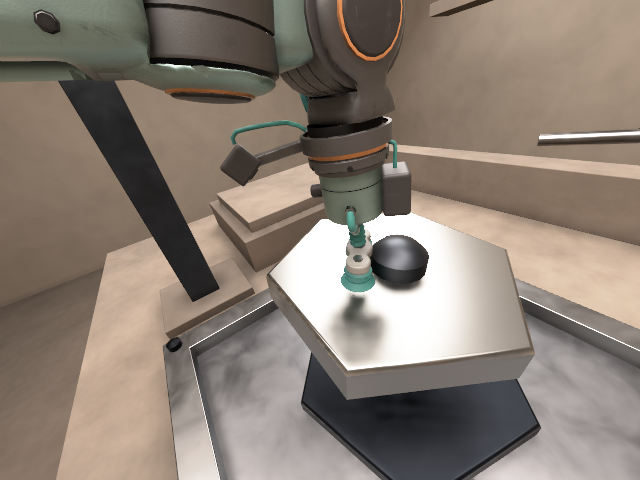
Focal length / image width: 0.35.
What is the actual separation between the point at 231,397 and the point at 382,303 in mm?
286

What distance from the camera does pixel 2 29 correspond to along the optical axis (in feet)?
0.244

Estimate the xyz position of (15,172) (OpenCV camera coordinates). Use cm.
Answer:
(-186.2, -41.3, 149.9)

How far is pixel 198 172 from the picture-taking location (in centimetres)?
205.5

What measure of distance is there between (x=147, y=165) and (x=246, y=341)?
337mm

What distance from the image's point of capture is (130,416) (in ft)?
1.193

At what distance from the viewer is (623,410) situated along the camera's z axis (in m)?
0.270

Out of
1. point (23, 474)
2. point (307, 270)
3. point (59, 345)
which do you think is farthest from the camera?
point (59, 345)

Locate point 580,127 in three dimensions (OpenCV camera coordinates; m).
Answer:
(1.610, -0.695, 1.515)

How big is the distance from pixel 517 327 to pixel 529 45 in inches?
87.44

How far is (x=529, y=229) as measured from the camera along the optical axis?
0.585 metres

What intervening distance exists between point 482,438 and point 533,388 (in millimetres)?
111

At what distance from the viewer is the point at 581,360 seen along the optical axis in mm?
319

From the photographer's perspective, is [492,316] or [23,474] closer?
[492,316]

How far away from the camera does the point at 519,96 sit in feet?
5.542

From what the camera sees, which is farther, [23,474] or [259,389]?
[23,474]

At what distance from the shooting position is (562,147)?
1618mm

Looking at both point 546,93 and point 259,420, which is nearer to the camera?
point 259,420

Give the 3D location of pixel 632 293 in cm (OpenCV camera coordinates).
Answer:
(51.1, 8.8, 40.1)

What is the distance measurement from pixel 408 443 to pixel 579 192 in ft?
2.032

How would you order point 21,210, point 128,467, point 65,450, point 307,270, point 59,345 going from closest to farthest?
point 307,270, point 128,467, point 65,450, point 59,345, point 21,210

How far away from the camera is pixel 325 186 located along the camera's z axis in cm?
19.5

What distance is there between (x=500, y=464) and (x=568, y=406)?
0.367ft
